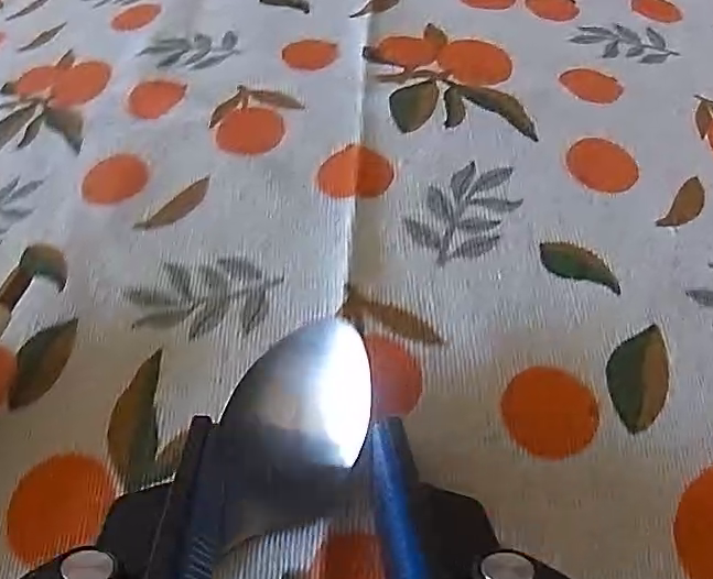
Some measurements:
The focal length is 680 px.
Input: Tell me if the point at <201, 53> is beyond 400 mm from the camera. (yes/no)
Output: no
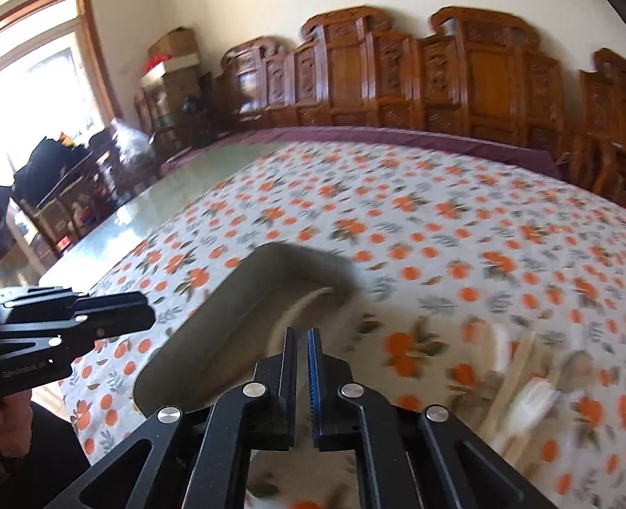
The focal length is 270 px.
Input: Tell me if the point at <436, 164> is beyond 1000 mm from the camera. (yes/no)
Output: no
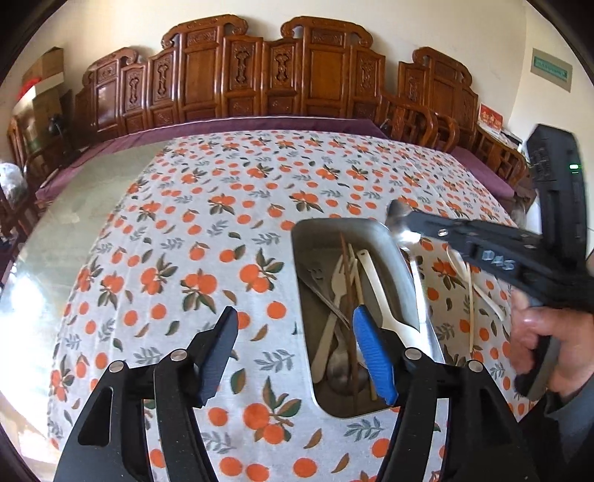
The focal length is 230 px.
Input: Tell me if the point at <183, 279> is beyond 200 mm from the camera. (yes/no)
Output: yes
